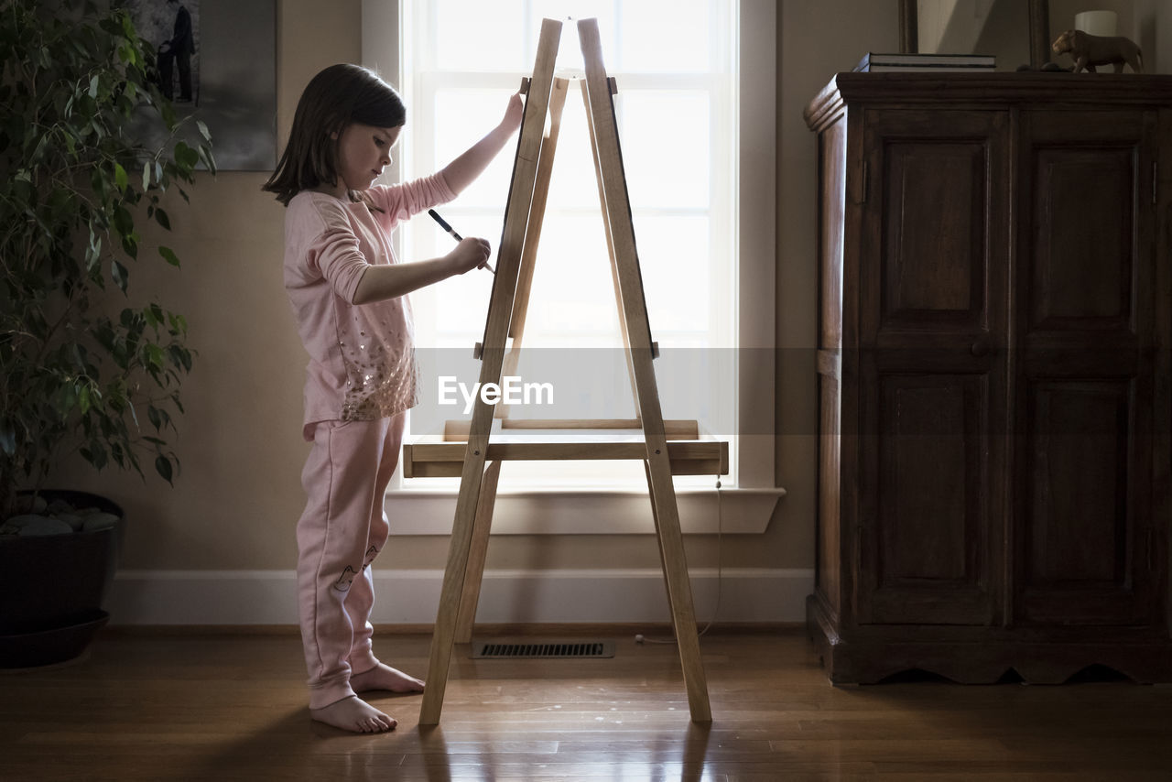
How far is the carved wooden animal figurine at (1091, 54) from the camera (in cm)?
248.6
